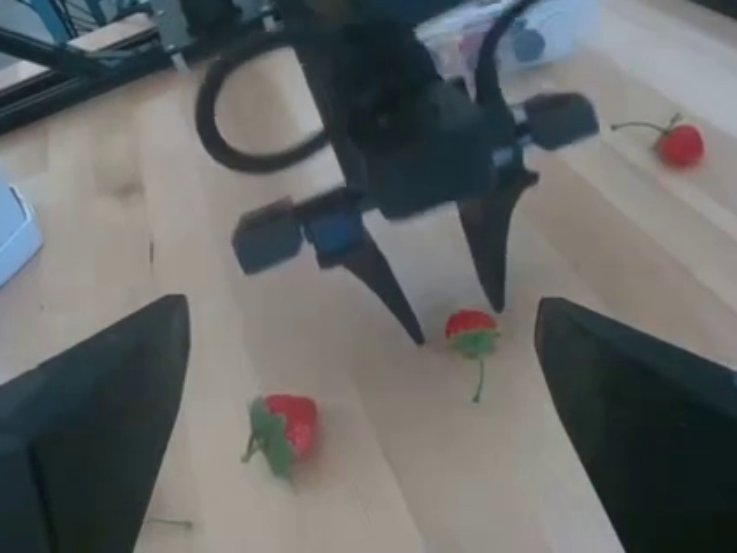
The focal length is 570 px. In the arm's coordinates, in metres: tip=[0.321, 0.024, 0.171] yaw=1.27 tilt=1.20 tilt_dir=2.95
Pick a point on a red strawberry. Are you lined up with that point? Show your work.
Red strawberry: at (679, 147)
Spot straight below the gripper: below the image
Gap right in the image ≈ 0.172 m
Gap up in the image ≈ 0.224 m
Image right, in the arm's axes = (cos(yaw), sin(yaw)) = (cos(1.27), sin(1.27)) = (0.296, 0.955)
Image up, in the arm's axes = (-sin(yaw), cos(yaw)) = (-0.955, 0.296)
Move = gap right · image right + gap up · image up = 0.172 · (0.296, 0.955) + 0.224 · (-0.955, 0.296) = (-0.163, 0.231) m
Target = tip + move = (0.321, 0.024) + (-0.163, 0.231) = (0.158, 0.255) m
Length of the move = √((-0.163)² + 0.231²) = 0.283 m
Lined up (within 0.02 m)? 0.283 ≥ 0.02, so no
